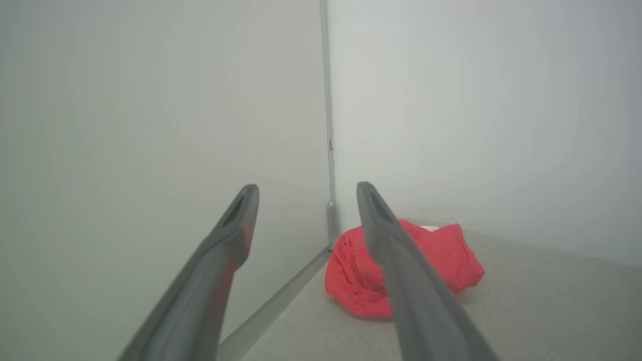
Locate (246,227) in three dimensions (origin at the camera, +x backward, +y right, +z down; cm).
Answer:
(-8.6, -2.6, 1.9)

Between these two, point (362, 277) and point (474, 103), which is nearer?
point (362, 277)

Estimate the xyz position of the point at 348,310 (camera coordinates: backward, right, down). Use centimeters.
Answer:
(-31.7, 3.7, 18.0)

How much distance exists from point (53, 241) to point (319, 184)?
0.625m

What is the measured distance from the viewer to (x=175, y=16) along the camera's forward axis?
409mm

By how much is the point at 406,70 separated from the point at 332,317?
1.999 feet

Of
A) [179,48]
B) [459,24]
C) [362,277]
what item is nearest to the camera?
[362,277]

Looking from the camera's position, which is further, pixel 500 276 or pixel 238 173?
pixel 238 173

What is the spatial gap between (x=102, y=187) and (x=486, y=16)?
31.39 inches

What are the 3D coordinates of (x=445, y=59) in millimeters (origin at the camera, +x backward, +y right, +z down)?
(-591, 305, -278)

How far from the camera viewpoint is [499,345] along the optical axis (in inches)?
9.80

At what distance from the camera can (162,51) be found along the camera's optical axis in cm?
39.9

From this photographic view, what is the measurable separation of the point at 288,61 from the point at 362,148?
0.345 metres

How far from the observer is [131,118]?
1.232 ft

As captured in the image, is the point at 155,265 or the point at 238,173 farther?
the point at 238,173

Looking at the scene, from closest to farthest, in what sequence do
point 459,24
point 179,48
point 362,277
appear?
point 362,277
point 179,48
point 459,24

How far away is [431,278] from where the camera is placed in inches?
2.44

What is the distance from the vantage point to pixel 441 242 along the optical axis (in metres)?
0.313

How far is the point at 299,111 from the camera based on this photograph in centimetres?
69.3

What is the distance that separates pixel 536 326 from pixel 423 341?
1.097 feet

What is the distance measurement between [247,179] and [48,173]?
0.334m

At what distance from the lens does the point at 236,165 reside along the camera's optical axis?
1.811 ft

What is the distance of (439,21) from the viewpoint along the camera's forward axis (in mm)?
575
